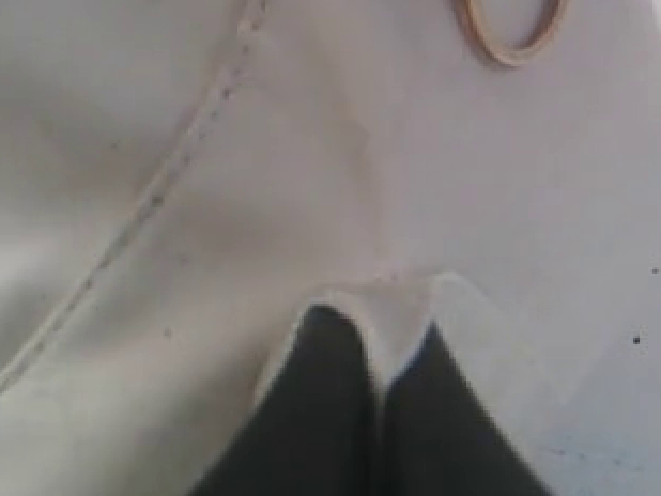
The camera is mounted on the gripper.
How far into the scene is pixel 465,467, counting from the camera in cm? Format: JSON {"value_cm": 8.7}
How far into the scene is pixel 587,475, counting from the camera in cm? Format: JSON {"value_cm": 30.7}
How far into the scene is pixel 257,439, counting from the camera in cm? Format: JSON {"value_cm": 9.0}
How far into the scene is pixel 334,313, counting from the camera in cm? Format: JSON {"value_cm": 11.7}
How far into the scene is pixel 418,383, counting from the camera in cm? Format: JSON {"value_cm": 10.0}
How far into the scene is pixel 420,383, counting from the camera in cm? Format: JSON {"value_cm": 10.0}
Pixel 418,383 to pixel 615,482, how far in cm? Format: JSON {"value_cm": 22.6}
